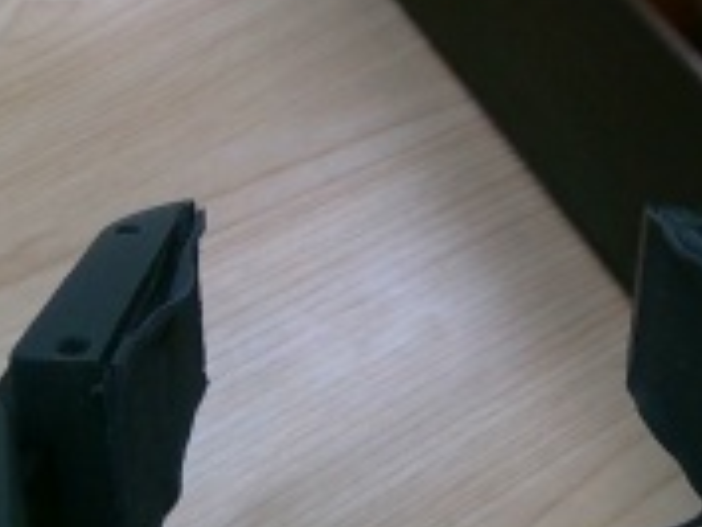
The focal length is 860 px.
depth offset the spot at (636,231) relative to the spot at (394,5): -0.044 metres
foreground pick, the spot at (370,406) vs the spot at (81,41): The spot at (370,406)
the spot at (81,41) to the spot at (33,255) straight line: 0.056 metres
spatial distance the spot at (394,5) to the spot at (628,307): 0.092 metres
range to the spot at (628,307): 0.182 metres
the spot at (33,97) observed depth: 0.196 metres
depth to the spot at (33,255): 0.181 metres
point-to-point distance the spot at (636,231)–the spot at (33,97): 0.136 metres
